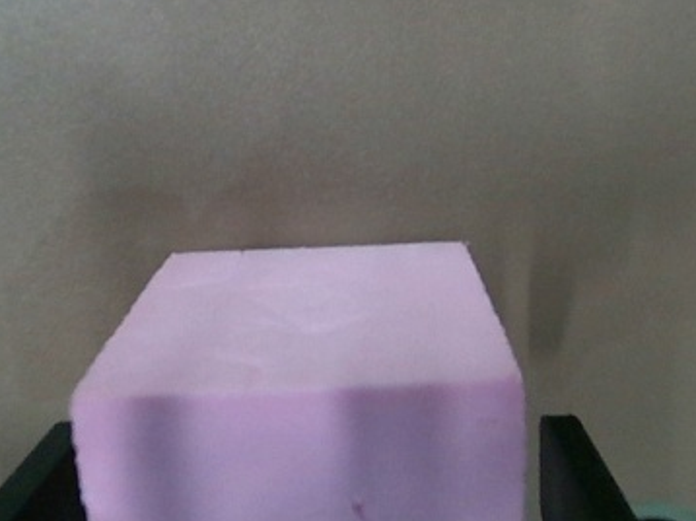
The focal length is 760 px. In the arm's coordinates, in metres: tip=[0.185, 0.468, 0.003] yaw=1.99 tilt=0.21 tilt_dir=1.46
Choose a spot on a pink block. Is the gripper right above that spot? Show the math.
Pink block: at (298, 420)
Spot straight below the gripper: (314, 400)
Error right in the image ≈ -0.008 m
Error up in the image ≈ 0.033 m (measured parallel to the ground, though from here the point appears below the landing spot)
Image right, in the arm's axes = (cos(yaw), sin(yaw)) = (cos(1.99), sin(1.99)) = (-0.407, 0.913)
Image up, in the arm's axes = (-sin(yaw), cos(yaw)) = (-0.913, -0.407)
Move = error right × image right + error up × image up = -0.008 × (-0.407, 0.913) + 0.033 × (-0.913, -0.407) = (-0.027, -0.021) m
New position = tip + move = (0.185, 0.468) + (-0.027, -0.021) = (0.158, 0.447) m
Distance to move = √((-0.027)² + (-0.021)²) = 0.034 m
Lined up (within 0.02 m)? 0.034 ≥ 0.02, so no
